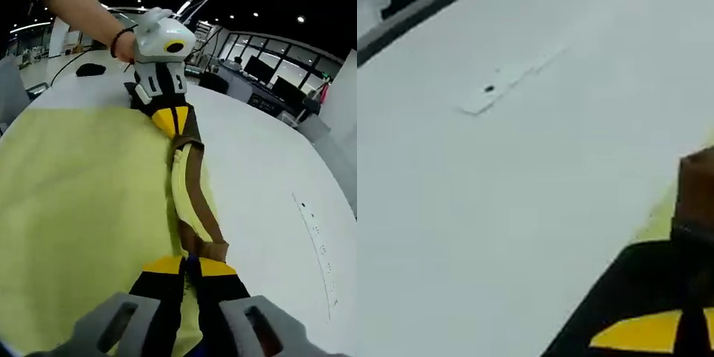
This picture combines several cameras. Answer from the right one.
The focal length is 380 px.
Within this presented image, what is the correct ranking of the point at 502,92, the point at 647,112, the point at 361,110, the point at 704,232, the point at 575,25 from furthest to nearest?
the point at 361,110
the point at 575,25
the point at 502,92
the point at 647,112
the point at 704,232

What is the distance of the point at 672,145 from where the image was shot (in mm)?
186

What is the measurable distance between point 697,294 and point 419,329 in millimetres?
134

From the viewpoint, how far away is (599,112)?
0.779 feet

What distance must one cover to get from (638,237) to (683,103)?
10.3cm

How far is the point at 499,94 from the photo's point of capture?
317 mm

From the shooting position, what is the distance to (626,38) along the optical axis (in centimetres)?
31.0

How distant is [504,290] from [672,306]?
3.24 inches

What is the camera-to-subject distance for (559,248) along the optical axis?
171 millimetres

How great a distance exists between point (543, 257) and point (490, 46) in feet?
1.09

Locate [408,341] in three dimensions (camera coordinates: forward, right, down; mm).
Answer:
(170, -70, 79)

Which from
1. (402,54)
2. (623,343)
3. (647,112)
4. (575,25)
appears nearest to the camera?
(623,343)

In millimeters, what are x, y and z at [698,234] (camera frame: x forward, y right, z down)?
(119, 55, 20)

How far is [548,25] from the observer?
417 millimetres

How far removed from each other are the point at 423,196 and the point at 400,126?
0.14 m

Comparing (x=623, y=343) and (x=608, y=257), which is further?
(x=608, y=257)

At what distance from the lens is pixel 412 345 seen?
0.548 feet

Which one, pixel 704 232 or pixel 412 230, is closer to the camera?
pixel 704 232

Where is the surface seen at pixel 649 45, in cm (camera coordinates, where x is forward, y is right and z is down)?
(28.3, 8.9, -11.0)

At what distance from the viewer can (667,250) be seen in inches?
4.91

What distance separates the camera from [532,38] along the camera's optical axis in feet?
1.32

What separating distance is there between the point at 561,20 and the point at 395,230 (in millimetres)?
304
